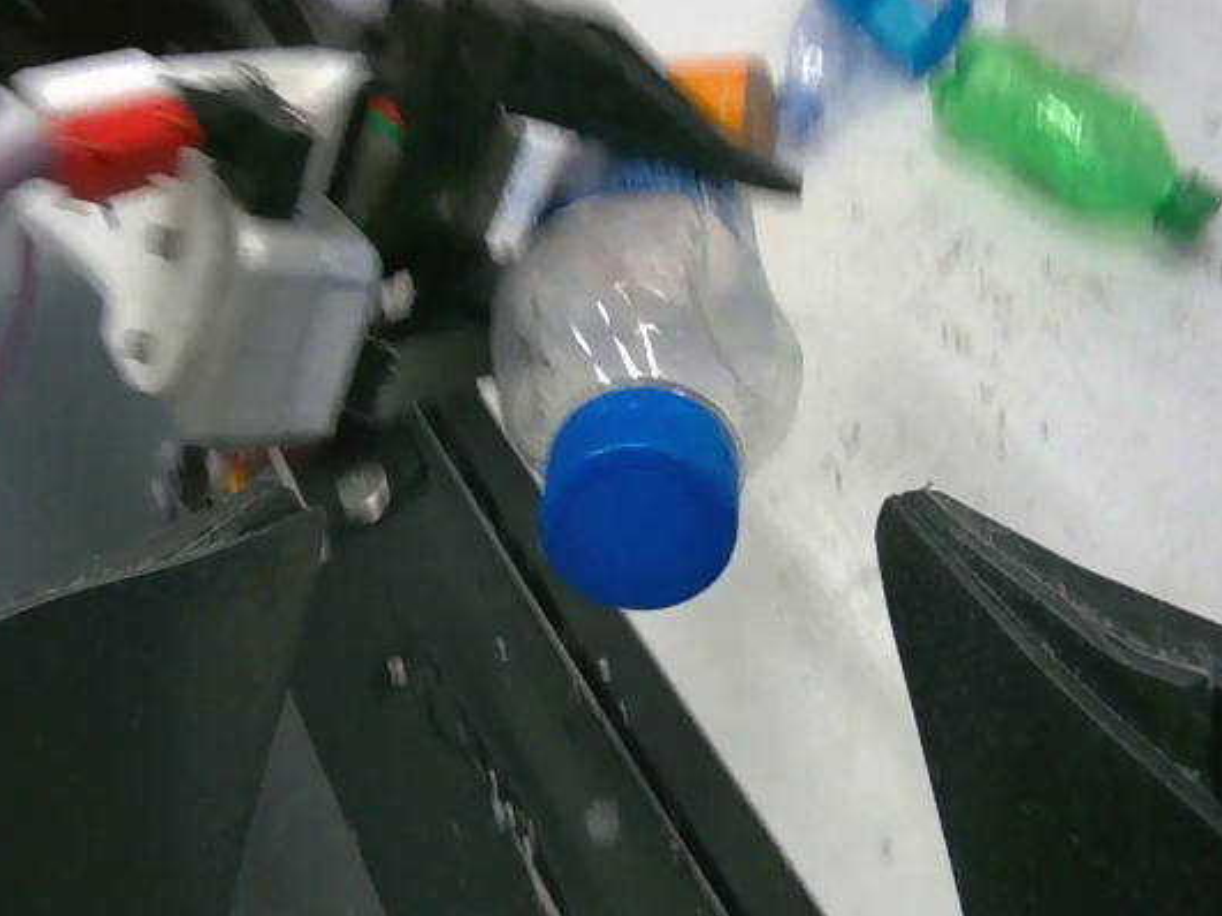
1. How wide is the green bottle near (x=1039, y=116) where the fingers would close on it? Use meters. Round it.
0.06 meters
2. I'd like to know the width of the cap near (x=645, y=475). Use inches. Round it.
1 inch
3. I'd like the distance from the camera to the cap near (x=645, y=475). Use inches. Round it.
5 inches
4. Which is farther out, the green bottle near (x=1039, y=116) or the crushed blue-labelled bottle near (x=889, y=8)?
The crushed blue-labelled bottle
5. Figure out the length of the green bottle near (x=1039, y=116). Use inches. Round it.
6 inches
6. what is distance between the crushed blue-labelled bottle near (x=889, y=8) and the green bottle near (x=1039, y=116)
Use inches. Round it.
5 inches
